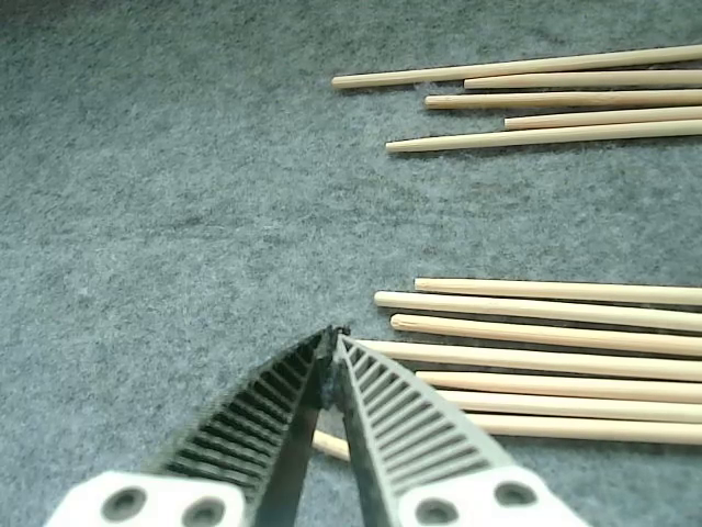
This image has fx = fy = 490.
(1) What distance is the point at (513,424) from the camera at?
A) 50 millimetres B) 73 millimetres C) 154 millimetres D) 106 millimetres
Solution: C
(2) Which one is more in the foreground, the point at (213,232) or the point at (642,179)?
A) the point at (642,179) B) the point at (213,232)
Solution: A
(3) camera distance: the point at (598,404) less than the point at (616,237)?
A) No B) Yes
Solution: B
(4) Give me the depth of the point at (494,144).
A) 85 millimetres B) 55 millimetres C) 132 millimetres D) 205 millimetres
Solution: D
